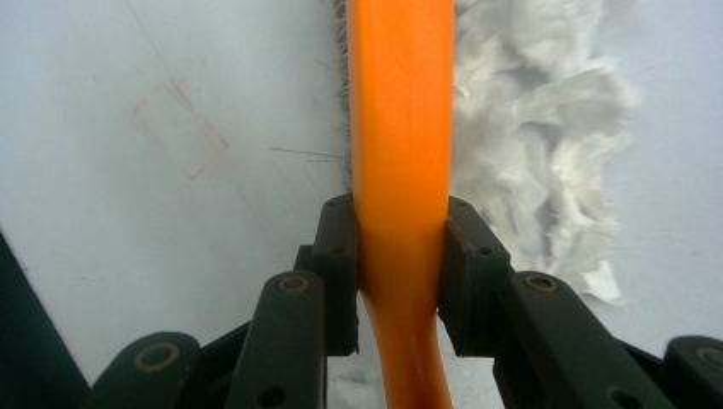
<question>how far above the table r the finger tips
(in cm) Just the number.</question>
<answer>5.2</answer>
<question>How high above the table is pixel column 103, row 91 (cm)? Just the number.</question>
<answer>0.0</answer>
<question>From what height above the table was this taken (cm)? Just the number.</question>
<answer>16.5</answer>
